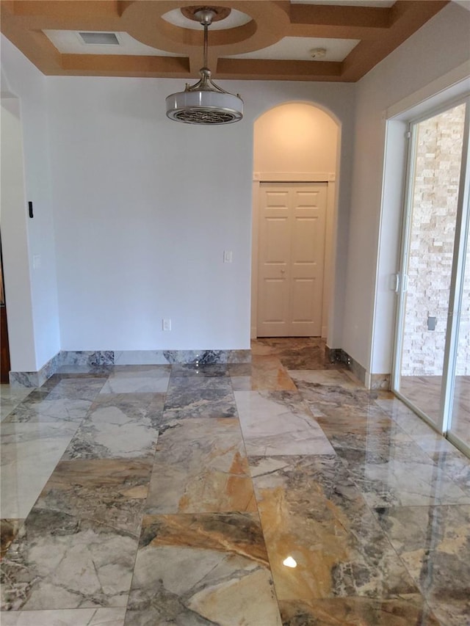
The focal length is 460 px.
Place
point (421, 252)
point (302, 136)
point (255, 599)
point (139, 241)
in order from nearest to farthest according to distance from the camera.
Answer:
point (255, 599)
point (421, 252)
point (139, 241)
point (302, 136)

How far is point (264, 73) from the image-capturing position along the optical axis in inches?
168

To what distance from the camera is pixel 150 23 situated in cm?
311

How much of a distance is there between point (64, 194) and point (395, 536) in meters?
4.07

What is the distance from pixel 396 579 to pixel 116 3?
11.8 feet

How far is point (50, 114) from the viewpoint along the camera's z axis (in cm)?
445

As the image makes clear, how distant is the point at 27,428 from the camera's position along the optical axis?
132 inches

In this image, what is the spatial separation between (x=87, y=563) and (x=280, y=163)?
4946 mm

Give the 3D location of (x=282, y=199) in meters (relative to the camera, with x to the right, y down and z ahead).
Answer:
(0.60, -1.44, 5.89)

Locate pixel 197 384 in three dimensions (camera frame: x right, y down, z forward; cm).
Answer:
(-35, 67, 430)

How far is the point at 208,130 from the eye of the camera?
4.54 m

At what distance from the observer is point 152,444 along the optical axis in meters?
3.11

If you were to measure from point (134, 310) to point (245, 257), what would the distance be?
1284mm

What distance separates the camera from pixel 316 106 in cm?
468

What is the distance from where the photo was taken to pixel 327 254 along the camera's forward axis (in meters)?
6.02

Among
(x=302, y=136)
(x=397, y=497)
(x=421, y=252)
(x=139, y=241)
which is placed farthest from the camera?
(x=302, y=136)

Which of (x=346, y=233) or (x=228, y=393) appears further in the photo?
(x=346, y=233)

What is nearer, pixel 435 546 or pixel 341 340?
pixel 435 546

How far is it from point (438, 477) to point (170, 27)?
138 inches

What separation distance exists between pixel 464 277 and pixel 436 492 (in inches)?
54.5

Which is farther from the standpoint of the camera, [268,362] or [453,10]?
[268,362]

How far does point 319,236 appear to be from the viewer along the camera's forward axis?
602 cm

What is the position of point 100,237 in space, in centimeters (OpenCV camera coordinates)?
(-135, -76, 465)
